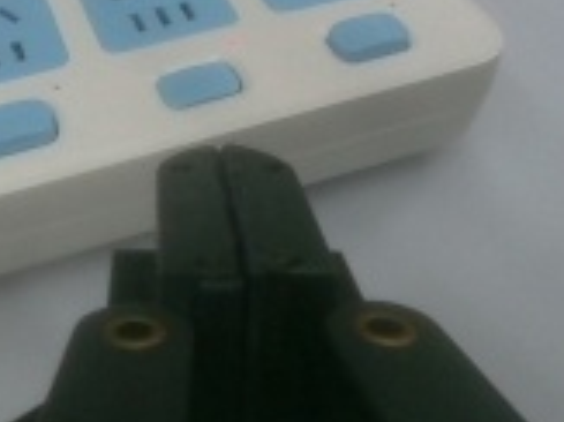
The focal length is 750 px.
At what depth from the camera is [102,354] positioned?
6.7cm

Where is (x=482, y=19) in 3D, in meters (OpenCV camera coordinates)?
(0.047, -0.046, 0.187)

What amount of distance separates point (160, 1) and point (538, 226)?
0.112 m

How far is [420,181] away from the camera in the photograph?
20.7 centimetres

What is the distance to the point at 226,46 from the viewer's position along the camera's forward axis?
17.2 centimetres

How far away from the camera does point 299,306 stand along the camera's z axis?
82 millimetres

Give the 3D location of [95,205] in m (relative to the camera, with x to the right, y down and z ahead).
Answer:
(-0.040, -0.001, 0.158)

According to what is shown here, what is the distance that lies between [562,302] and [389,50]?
0.246 feet

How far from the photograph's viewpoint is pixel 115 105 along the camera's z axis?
15.8 centimetres

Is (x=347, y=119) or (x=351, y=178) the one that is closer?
(x=347, y=119)

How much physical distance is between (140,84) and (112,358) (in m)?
0.105

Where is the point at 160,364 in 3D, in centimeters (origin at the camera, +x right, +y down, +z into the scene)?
(-1.1, 1.3, 6.6)

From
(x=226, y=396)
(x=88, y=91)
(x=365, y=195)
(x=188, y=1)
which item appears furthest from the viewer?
(x=365, y=195)

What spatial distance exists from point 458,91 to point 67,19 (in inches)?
3.70

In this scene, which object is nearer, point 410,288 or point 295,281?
point 295,281

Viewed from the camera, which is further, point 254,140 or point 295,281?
point 254,140

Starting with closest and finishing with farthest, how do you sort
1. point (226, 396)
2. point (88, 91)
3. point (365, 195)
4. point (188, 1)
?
point (226, 396)
point (88, 91)
point (188, 1)
point (365, 195)

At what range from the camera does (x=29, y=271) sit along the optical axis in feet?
0.578

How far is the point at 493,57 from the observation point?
0.592ft

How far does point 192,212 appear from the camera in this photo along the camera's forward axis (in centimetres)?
9.2

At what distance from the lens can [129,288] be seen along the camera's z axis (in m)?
0.085

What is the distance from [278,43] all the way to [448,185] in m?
0.063

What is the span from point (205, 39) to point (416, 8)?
0.052m
